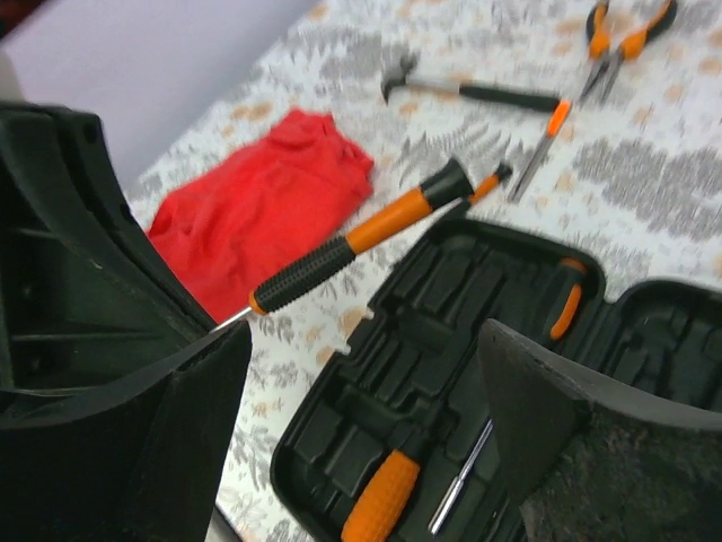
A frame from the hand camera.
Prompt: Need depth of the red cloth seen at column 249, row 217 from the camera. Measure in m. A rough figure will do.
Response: 0.46 metres

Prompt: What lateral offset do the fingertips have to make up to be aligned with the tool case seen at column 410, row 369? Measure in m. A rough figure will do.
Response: Right 0.03 metres

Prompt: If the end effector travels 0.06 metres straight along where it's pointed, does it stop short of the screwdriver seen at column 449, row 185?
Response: No

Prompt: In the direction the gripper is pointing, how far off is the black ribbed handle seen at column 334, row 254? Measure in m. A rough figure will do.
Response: 0.03 metres

